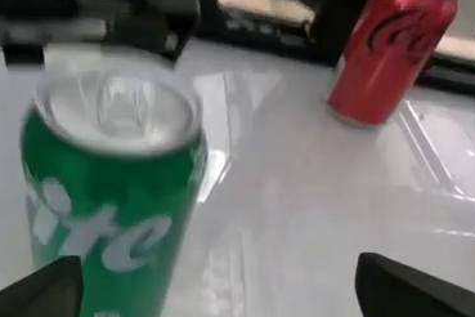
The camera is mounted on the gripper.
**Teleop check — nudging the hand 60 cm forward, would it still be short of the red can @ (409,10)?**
No

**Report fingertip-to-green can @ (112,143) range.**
Around 5.0 cm

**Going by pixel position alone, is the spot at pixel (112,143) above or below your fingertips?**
Above

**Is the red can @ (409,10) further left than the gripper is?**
No

